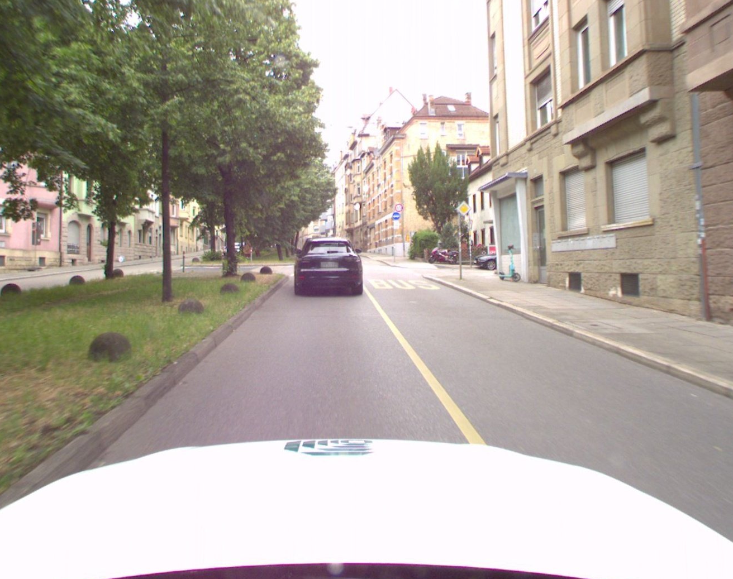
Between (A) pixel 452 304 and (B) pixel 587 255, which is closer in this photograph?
(A) pixel 452 304

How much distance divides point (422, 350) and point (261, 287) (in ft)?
30.1

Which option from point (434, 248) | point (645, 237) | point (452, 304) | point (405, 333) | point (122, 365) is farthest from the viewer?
point (434, 248)

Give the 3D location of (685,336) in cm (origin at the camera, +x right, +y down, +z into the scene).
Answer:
(459, 64, 846)

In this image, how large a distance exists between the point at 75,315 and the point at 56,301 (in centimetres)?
314

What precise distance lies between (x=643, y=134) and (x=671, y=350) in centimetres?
610

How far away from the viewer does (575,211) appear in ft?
50.8

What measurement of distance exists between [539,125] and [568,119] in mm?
3930

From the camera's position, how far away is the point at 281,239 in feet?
124

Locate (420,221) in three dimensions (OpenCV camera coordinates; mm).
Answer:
(5107, -6761, 53556)

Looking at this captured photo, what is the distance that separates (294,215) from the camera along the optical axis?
36874 mm

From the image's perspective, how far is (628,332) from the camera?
8907 millimetres

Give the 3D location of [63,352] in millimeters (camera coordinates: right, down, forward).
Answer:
(-3620, 734, 6238)

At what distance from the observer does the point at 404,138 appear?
52889 millimetres

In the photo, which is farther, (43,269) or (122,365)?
(43,269)

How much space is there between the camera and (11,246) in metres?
29.5

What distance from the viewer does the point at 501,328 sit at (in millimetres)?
9781

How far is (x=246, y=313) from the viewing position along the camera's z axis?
10.9 meters

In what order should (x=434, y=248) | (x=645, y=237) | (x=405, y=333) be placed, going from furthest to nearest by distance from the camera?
(x=434, y=248)
(x=645, y=237)
(x=405, y=333)

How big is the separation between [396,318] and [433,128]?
46.1 m

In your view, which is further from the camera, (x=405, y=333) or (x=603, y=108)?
(x=603, y=108)

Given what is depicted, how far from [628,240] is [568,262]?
10.3ft

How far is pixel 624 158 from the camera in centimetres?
1278
